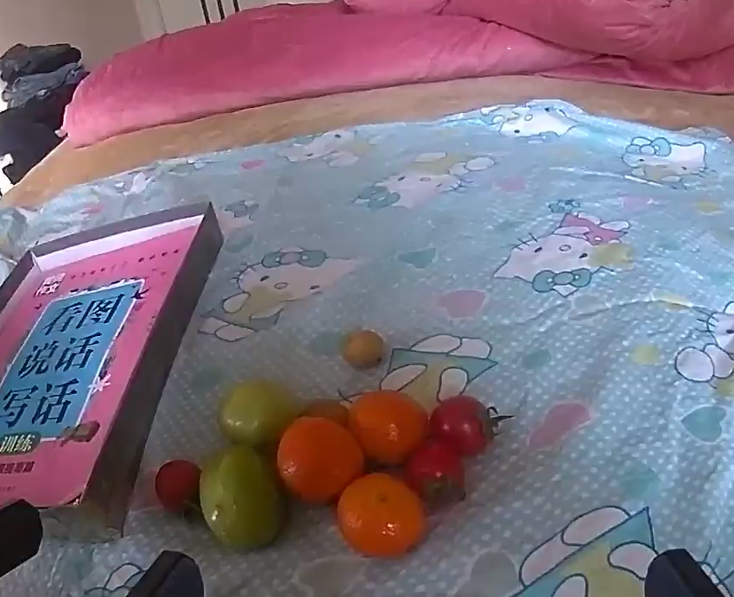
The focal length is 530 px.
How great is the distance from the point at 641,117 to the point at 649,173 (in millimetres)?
193

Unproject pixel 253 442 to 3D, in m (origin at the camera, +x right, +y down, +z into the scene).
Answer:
(-0.060, 0.072, 0.262)

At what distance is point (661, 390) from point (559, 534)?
0.109 metres

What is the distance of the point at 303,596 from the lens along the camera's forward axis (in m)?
0.206

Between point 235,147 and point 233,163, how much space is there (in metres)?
0.051

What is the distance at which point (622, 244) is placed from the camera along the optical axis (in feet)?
1.220

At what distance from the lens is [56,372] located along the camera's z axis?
35.6cm

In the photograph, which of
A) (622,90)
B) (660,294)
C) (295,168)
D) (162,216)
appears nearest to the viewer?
(660,294)

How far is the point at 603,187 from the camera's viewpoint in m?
0.448

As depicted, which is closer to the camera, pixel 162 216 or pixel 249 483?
pixel 249 483

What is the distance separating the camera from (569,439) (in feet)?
0.794

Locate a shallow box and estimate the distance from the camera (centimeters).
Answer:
(155, 394), 31.8 centimeters

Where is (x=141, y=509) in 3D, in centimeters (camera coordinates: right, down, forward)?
(-13.0, 11.1, 26.2)

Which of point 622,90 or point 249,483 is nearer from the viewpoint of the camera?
point 249,483

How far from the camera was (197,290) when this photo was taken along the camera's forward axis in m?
0.398

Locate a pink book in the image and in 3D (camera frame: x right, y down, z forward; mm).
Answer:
(61, 375), at (-233, 47, 353)

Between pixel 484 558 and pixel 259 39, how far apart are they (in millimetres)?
921

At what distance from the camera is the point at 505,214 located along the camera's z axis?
0.427 metres

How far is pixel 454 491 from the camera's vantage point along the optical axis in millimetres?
232
